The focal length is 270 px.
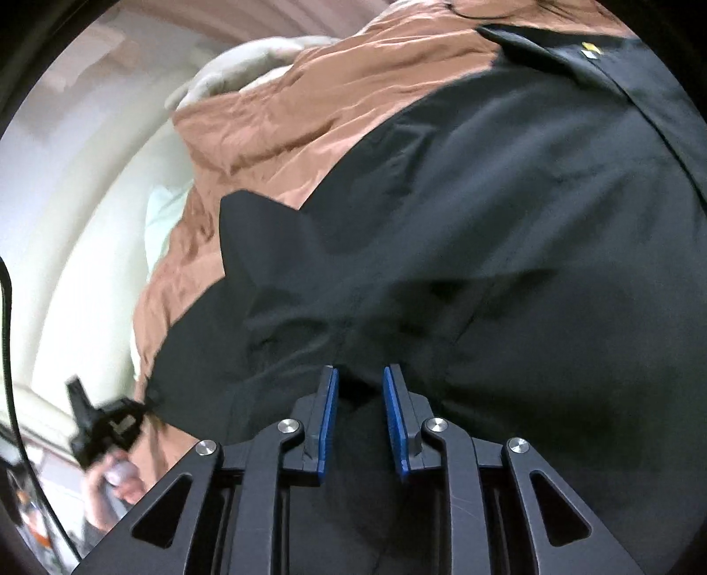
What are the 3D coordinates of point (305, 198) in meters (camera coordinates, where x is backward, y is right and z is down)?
(-0.261, -0.053, -0.109)

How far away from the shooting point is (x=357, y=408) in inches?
4.73

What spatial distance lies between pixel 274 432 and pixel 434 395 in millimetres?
68

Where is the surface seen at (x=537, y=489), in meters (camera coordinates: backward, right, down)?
(-0.050, 0.050, 0.051)

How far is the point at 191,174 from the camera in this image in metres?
0.747

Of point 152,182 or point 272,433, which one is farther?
point 152,182

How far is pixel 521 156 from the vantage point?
11.0cm

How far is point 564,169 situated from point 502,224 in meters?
0.053

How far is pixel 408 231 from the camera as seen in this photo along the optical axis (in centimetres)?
14.0

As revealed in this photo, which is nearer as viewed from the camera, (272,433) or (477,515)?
(477,515)

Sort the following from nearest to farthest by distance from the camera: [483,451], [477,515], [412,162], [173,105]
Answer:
[477,515], [483,451], [412,162], [173,105]

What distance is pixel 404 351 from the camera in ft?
0.404

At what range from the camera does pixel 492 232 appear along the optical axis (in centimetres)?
10.9

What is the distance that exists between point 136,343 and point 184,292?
28.1 centimetres

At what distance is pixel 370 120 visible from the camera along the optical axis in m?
0.259

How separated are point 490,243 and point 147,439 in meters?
0.466

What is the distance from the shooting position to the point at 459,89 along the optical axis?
0.512 feet
